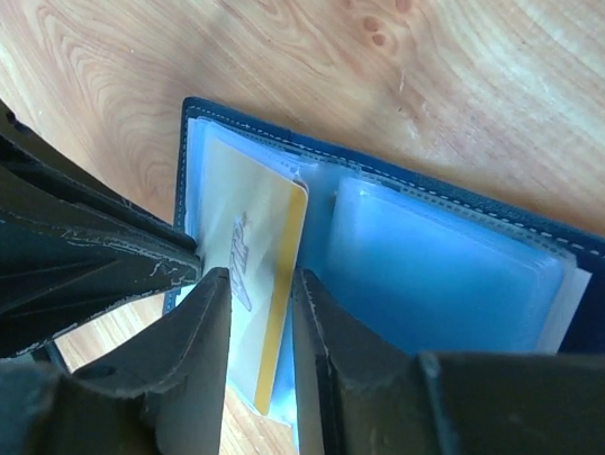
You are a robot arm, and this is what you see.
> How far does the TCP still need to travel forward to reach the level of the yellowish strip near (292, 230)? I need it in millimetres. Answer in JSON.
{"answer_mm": 8}
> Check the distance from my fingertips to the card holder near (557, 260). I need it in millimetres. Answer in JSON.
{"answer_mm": 84}
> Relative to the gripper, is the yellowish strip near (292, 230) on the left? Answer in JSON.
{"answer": false}
